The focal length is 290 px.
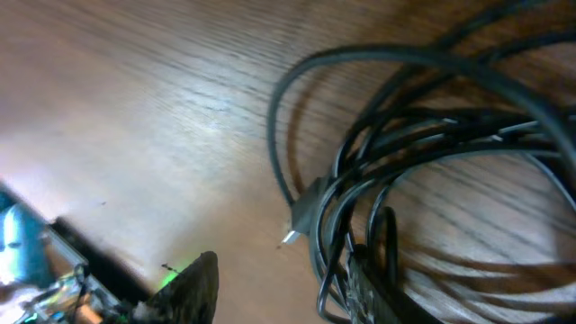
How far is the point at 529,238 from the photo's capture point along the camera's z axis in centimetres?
10.0

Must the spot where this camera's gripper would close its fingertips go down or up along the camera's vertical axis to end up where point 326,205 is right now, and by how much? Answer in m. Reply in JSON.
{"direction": "up", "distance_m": 0.017}

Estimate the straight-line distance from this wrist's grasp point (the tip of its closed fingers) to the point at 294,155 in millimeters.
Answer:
59

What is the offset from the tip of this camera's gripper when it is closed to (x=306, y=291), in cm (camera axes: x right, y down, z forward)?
(1.4, 4.8, 9.1)

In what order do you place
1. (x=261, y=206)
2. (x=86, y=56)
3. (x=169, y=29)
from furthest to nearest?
1. (x=86, y=56)
2. (x=261, y=206)
3. (x=169, y=29)

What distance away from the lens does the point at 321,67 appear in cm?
11.2

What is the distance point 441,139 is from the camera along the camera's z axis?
97 millimetres

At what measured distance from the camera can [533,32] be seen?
77mm

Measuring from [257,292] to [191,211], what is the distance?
3.14 inches

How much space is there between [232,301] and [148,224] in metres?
0.105

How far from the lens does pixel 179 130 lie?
180 millimetres

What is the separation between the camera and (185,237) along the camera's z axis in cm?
24.2

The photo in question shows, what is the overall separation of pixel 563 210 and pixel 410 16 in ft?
0.254

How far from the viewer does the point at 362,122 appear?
0.110 metres

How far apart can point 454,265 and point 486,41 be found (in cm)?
8.8

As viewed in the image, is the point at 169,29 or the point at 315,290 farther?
the point at 315,290

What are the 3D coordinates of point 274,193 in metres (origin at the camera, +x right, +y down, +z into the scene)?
(-0.006, 0.018, 0.159)

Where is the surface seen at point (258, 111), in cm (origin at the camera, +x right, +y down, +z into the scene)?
(-1.3, -2.4, 13.9)

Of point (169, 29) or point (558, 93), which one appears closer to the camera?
point (558, 93)

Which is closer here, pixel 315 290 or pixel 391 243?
pixel 391 243

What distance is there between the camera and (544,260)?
10.1cm

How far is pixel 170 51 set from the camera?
15.2cm

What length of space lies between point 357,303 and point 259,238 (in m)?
0.111

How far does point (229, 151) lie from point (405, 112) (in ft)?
0.319

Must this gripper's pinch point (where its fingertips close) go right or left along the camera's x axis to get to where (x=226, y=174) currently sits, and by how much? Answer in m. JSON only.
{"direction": "left", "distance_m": 0.035}

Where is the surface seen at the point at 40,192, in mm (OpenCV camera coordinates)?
(-366, 47, 433)

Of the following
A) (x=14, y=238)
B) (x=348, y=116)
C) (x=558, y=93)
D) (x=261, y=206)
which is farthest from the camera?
(x=14, y=238)
